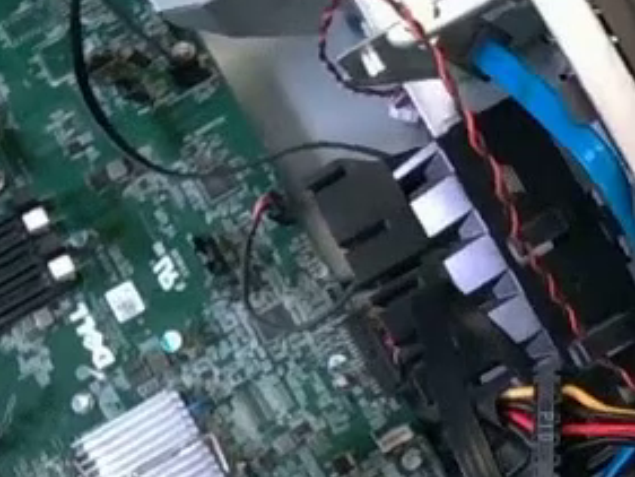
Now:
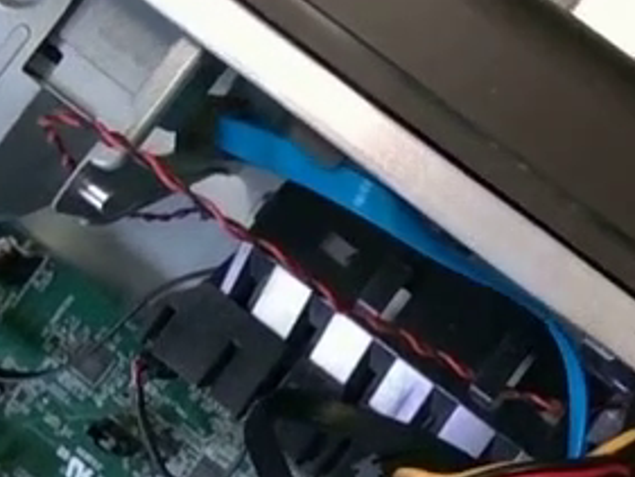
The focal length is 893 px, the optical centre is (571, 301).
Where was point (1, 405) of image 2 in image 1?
[122, 185]
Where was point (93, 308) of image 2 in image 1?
[240, 136]
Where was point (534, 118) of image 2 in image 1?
out of view
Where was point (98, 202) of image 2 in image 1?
[373, 70]
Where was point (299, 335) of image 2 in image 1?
[442, 240]
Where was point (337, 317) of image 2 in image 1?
[484, 239]
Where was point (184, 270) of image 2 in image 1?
[333, 137]
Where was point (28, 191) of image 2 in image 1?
[256, 20]
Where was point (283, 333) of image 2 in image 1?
[429, 232]
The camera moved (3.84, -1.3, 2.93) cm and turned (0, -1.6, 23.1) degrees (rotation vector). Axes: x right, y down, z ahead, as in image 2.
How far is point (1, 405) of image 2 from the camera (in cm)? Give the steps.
In image 1: (122, 185)
Lens distortion: too large to triangulate
Depth ≈ 32.4 cm
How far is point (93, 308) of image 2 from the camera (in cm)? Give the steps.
In image 1: (240, 136)
Lens distortion: small
With the camera's turn undone = (240, 136) rotated by (0, 1.6, -23.1) degrees = (230, 274)
Parallax in x = 230 − 93 = 137 px
Pixels from centre = 230 − 571 = -341 px
Depth = (focal length × move right − pixels from centre × move ahead) / parallax = (893 × 3.84 − (-341) × 2.93) / 137 = (3429.12 − (-999.13)) / 137 = 4428.25 / 137 = 32.3 cm
